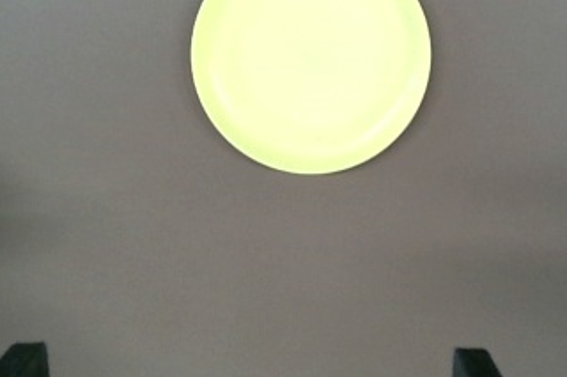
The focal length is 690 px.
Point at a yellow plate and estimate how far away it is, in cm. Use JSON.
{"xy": [309, 55], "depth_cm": 54.3}
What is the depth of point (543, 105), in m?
0.545
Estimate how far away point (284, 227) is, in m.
0.574
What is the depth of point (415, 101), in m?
0.538
